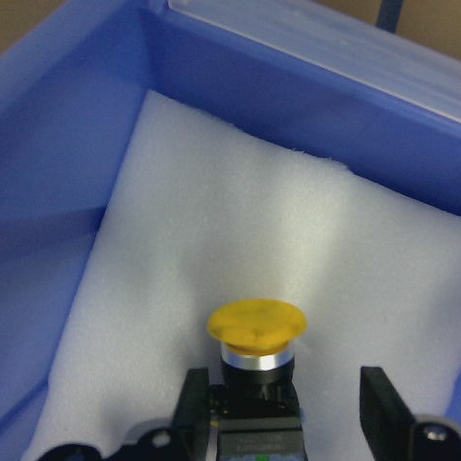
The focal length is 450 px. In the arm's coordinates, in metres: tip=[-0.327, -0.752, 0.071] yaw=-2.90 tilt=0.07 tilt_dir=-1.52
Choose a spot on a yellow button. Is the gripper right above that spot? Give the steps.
Yellow button: at (255, 328)
Going straight down, the gripper lands at: (281, 380)
Gap right in the picture ≈ -0.009 m
Gap up in the picture ≈ 0.020 m
Picture right, in the arm's axes = (cos(yaw), sin(yaw)) = (cos(-2.90), sin(-2.90)) = (-0.971, -0.239)
Picture up, in the arm's axes = (-sin(yaw), cos(yaw)) = (0.239, -0.971)
Move = gap right × picture right + gap up × picture up = -0.009 × (-0.971, -0.239) + 0.020 × (0.239, -0.971) = (0.014, -0.017) m
Goal = tip + move = (-0.327, -0.752) + (0.014, -0.017) = (-0.313, -0.769) m
Length of the move = √(0.014² + (-0.017)²) = 0.022 m
Lined up (within 0.02 m)? 0.022 ≥ 0.02, so no
